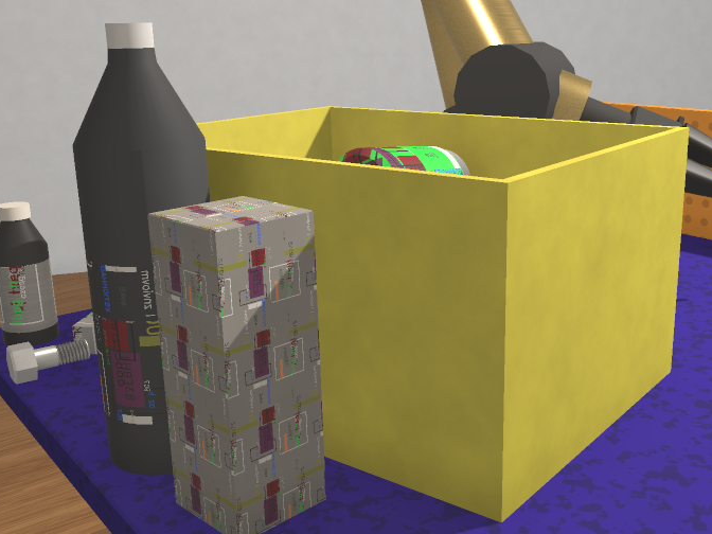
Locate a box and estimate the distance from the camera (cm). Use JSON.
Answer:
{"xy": [241, 359], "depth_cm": 51.1}

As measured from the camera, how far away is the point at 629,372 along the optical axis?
27.02 inches

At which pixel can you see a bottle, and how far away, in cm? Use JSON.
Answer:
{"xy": [118, 189], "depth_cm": 56.8}

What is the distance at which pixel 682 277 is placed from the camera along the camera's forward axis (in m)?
1.04

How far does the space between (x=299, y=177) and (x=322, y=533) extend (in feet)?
0.77

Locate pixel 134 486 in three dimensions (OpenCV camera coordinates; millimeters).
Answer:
(-155, 153, 611)

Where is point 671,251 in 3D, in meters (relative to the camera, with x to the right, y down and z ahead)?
(0.267, -0.013, 0.719)

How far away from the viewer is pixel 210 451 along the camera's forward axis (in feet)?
1.76

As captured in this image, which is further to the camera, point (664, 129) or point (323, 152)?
point (323, 152)

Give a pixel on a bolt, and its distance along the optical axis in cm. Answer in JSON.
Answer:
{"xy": [42, 358], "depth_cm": 80.2}

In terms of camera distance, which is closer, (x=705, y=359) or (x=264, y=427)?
(x=264, y=427)

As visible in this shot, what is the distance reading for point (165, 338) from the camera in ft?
1.80

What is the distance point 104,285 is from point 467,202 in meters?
0.26

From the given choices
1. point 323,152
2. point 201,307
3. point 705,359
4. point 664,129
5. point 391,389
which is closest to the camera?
point 201,307

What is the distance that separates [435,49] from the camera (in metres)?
1.05

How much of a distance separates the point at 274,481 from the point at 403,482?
98mm

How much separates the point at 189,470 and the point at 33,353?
0.981 feet

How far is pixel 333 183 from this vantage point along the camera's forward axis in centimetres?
57.3

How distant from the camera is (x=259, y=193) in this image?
0.62 meters

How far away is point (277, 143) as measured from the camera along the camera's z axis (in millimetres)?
891
